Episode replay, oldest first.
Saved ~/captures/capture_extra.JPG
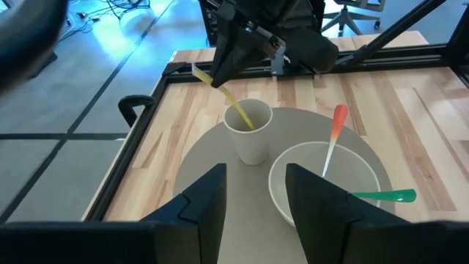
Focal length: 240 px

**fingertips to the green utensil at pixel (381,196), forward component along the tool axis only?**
16.5 cm

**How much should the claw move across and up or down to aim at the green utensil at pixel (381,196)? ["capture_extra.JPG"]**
17.9 cm to the right / 12.5 cm down

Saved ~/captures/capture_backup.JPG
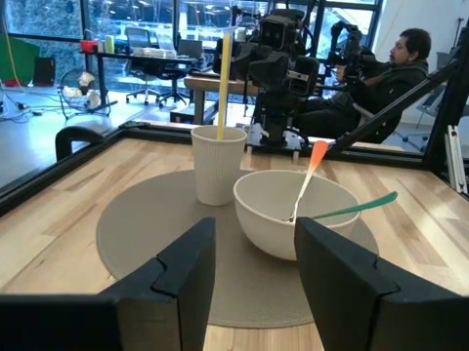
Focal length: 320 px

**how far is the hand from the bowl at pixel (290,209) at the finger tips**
34.6 cm

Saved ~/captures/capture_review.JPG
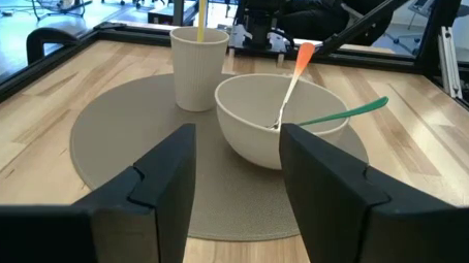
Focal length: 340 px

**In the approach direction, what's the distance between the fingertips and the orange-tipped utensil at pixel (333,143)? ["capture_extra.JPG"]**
25.3 cm

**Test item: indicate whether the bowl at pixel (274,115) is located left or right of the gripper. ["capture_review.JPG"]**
right

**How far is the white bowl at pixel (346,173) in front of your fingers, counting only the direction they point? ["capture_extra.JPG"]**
23.3 cm

